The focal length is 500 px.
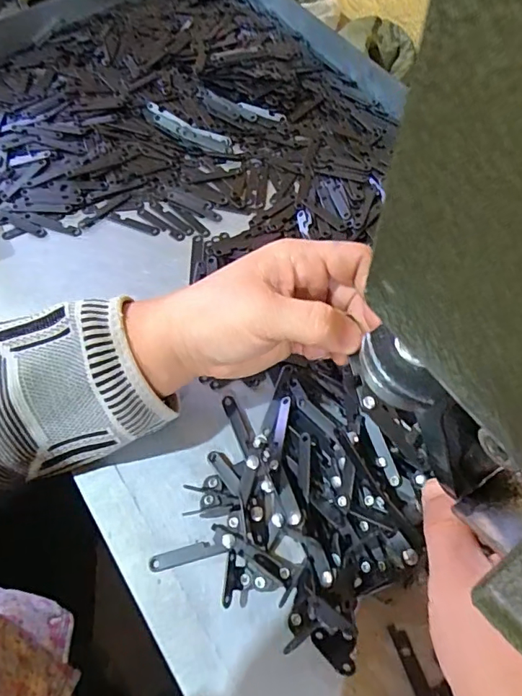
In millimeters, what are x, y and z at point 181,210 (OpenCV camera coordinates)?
(-67, -119, 429)

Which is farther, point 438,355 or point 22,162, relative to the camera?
point 22,162

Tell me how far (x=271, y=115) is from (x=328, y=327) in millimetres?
317

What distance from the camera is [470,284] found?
7.1cm

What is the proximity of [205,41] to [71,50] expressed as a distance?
14.0cm

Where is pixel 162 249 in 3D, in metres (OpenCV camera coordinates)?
(-0.080, -0.083, 0.415)

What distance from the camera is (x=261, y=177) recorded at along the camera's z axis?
442mm

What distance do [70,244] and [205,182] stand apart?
0.414 ft

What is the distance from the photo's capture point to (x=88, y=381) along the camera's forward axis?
274mm

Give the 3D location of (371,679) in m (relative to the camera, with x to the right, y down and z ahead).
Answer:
(0.059, 0.175, 0.270)

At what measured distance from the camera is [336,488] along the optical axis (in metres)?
0.305

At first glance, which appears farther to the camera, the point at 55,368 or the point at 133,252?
the point at 133,252

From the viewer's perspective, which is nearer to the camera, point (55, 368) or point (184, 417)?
point (55, 368)

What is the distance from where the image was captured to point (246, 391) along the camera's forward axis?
1.145 feet

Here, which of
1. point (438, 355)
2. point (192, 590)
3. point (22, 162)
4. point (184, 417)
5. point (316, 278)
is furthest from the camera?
point (22, 162)

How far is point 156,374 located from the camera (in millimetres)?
282

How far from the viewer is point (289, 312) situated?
0.771 ft

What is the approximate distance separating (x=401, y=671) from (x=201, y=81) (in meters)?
0.507

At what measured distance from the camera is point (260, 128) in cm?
46.8

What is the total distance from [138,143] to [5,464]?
0.306 metres

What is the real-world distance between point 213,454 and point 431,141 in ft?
0.941

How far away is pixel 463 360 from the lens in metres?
0.083

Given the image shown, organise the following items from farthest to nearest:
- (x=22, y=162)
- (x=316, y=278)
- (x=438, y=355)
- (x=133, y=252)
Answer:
(x=22, y=162) → (x=133, y=252) → (x=316, y=278) → (x=438, y=355)
